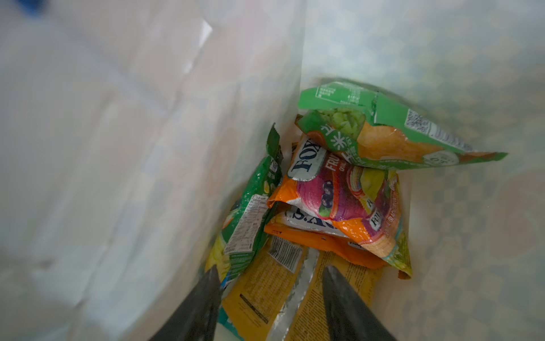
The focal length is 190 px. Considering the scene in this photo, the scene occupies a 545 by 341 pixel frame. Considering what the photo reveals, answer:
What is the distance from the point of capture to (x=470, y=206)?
131mm

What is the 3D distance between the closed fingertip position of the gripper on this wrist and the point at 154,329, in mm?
82

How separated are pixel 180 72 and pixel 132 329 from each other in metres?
0.116

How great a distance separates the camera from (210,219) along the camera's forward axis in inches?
5.75

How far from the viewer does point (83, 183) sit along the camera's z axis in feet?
0.182

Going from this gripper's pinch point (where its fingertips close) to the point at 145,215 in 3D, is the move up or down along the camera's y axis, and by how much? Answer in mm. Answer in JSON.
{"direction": "up", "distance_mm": 32}

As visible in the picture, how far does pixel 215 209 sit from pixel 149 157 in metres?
0.082

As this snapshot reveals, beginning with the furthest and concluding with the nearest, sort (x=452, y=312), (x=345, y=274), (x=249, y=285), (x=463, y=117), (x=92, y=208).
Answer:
(x=249, y=285), (x=345, y=274), (x=463, y=117), (x=452, y=312), (x=92, y=208)

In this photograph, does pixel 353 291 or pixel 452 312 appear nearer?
pixel 353 291

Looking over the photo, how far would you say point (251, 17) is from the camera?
0.302 feet

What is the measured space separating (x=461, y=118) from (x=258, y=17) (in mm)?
154

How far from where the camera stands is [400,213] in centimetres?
20.1

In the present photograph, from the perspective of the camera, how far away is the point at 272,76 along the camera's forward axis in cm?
13.4

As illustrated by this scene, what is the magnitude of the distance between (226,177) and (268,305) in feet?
0.512

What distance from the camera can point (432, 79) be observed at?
5.08 inches

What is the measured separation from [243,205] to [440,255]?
0.515 ft

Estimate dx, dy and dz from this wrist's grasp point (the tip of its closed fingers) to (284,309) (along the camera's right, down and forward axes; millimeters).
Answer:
(14, 92, 114)

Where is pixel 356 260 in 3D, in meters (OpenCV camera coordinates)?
(0.087, 0.087, 0.194)

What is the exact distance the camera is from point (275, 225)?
217 millimetres

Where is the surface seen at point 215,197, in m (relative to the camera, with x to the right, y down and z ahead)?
(-0.041, 0.020, 0.141)

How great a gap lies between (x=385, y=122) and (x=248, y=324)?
0.233m

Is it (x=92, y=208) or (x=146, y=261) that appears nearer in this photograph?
(x=92, y=208)

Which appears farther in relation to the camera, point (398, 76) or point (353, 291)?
point (398, 76)

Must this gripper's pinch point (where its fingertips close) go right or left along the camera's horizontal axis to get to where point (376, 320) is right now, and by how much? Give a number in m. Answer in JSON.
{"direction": "right", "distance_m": 0.034}

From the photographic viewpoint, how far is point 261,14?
0.096 m

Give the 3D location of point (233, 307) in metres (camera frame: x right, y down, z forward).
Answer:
(-0.044, 0.152, 0.226)

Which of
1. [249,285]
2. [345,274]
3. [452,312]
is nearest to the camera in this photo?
[452,312]
